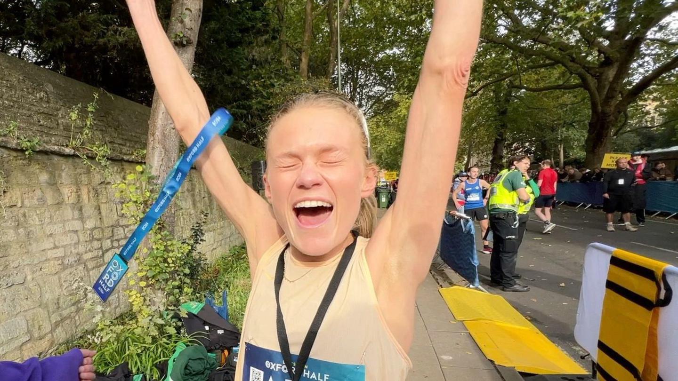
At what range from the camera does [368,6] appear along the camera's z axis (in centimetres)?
1917

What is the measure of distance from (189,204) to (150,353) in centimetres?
393

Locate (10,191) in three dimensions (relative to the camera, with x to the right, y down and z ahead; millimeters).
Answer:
(-2672, 6, 3359)

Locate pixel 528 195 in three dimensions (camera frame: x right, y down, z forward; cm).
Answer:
(280, 7, 611)

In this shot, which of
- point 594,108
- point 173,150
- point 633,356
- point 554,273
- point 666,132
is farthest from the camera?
point 666,132

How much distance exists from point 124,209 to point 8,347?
1374mm

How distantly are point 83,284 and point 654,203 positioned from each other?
16874 mm

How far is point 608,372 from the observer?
8.94 ft

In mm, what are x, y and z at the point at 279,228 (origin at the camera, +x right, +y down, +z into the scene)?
(-205, 131, 1430)

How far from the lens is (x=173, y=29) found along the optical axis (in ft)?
13.3

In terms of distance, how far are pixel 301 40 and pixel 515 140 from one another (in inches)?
1073

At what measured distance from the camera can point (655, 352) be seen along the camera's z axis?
2.29 m

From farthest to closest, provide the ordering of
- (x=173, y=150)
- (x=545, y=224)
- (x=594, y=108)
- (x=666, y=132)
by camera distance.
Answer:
(x=666, y=132)
(x=594, y=108)
(x=545, y=224)
(x=173, y=150)

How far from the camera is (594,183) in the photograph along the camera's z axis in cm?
1747

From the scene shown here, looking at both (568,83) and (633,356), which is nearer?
(633,356)

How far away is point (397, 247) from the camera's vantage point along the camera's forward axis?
110 centimetres

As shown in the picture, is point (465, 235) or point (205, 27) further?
point (205, 27)

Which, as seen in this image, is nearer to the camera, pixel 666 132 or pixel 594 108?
pixel 594 108

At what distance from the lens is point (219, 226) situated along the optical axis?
8297mm

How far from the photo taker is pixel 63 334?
12.7 ft

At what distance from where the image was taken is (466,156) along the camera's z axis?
44.0 m

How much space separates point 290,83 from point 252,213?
892cm

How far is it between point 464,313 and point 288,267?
437cm
